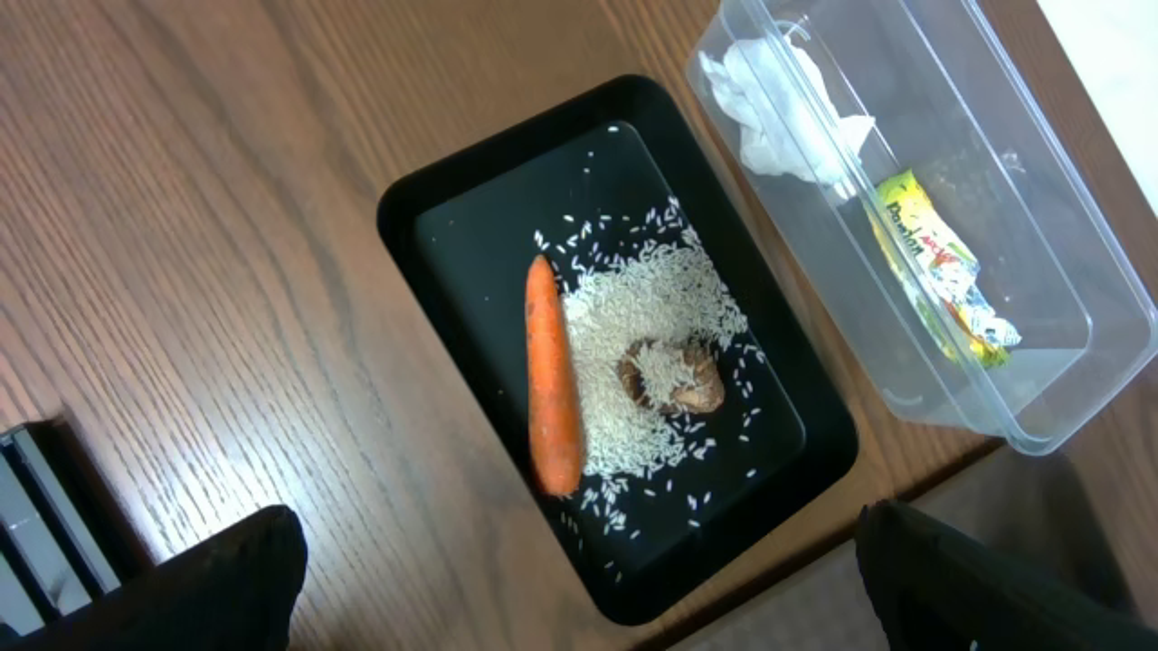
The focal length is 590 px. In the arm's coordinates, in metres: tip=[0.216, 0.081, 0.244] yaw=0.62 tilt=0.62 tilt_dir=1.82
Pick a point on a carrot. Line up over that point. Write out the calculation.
Carrot: pixel (552, 371)
Spot straight below the gripper: (472, 434)
Gap right in the picture ≈ 0.042 m
Gap up in the picture ≈ 0.036 m
Picture right, in the arm's axes = (cos(yaw), sin(yaw)) = (cos(0.62), sin(0.62)) = (0.814, 0.581)
Picture up, in the arm's axes = (-sin(yaw), cos(yaw)) = (-0.581, 0.814)
Move = gap right · picture right + gap up · picture up = 0.042 · (0.814, 0.581) + 0.036 · (-0.581, 0.814) = (0.013, 0.054) m
New position = tip + move = (0.216, 0.081) + (0.013, 0.054) = (0.229, 0.135) m
Length of the move = √(0.013² + 0.054²) = 0.056 m
Lined up before the move (within 0.02 m)? 0.056 ≥ 0.02, so no
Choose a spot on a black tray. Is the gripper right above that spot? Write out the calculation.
Black tray: pixel (453, 235)
Spot straight below the gripper: (472, 434)
Gap right in the picture ≈ -0.014 m
Gap up in the picture ≈ 0.116 m
Picture right, in the arm's axes = (cos(yaw), sin(yaw)) = (cos(0.62), sin(0.62)) = (0.814, 0.581)
Picture up, in the arm's axes = (-sin(yaw), cos(yaw)) = (-0.581, 0.814)
Move = gap right · picture right + gap up · picture up = -0.014 · (0.814, 0.581) + 0.116 · (-0.581, 0.814) = (-0.079, 0.086) m
New position = tip + move = (0.216, 0.081) + (-0.079, 0.086) = (0.137, 0.167) m
Length of the move = √((-0.079)² + 0.086²) = 0.117 m
Lined up (within 0.02 m)? 0.117 ≥ 0.02, so no
